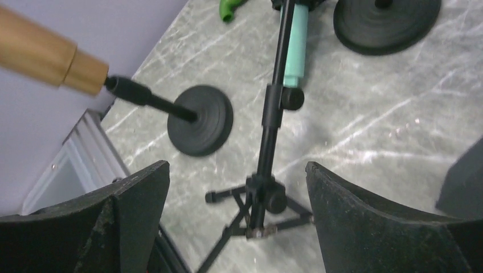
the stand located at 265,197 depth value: 22.6 cm
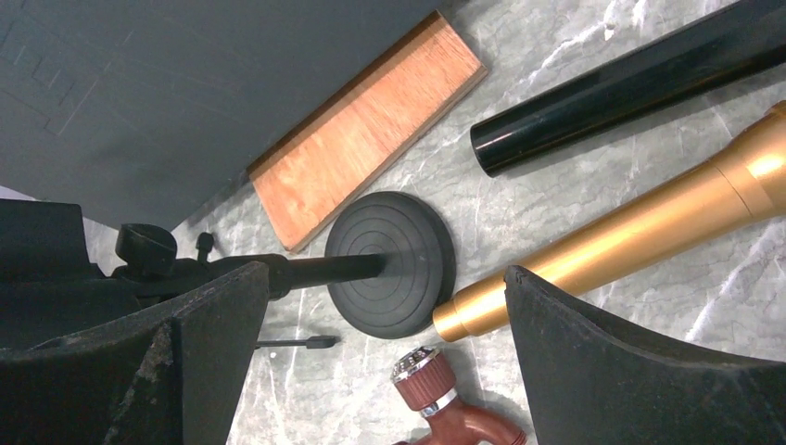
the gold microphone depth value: 17.5 cm
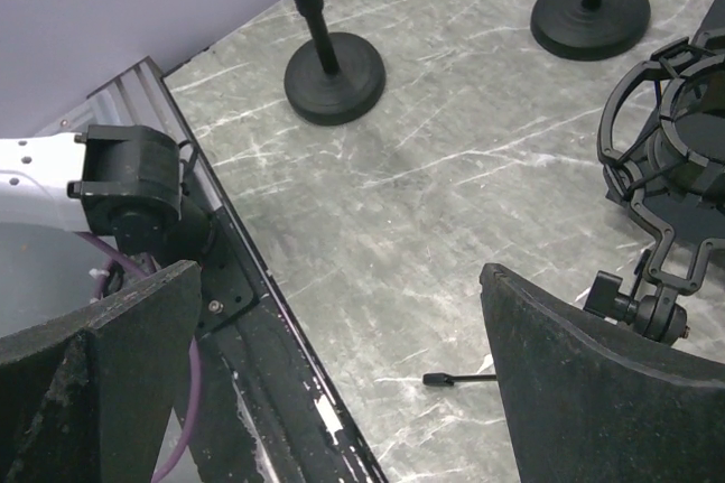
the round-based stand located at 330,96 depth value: 50.9 cm
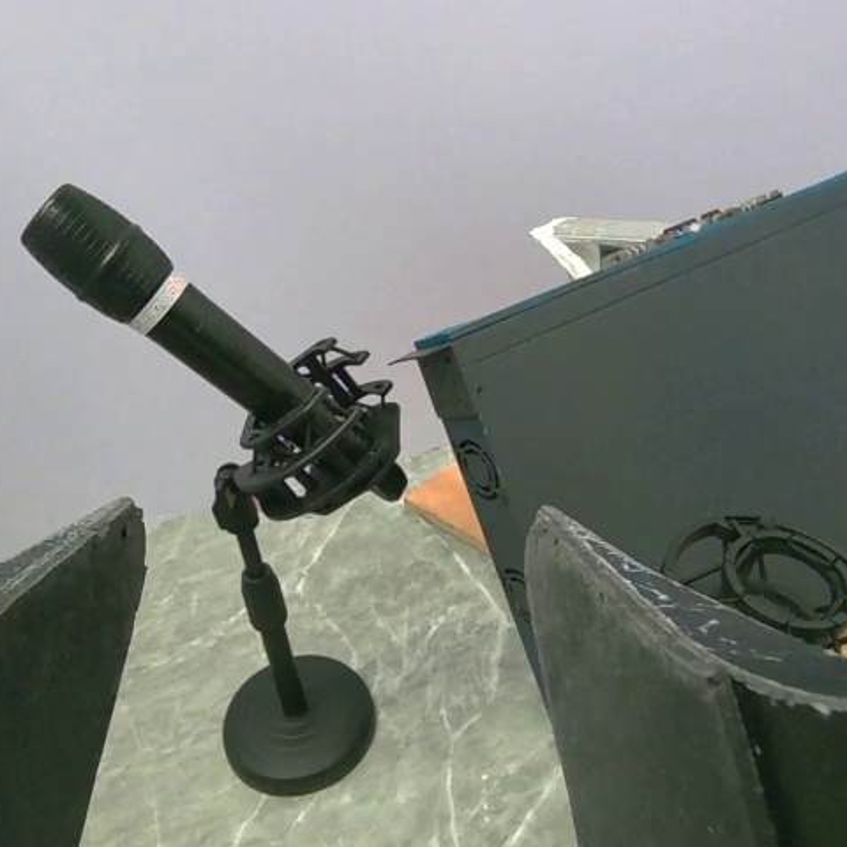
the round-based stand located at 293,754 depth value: 51.4 cm
